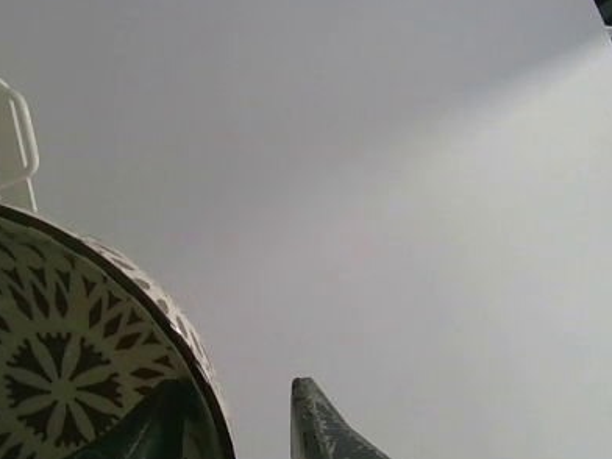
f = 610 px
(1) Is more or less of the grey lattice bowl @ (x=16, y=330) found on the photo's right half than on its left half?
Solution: less
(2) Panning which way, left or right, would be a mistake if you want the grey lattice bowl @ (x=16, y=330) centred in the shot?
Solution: right
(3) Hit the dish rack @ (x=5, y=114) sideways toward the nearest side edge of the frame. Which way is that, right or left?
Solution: left
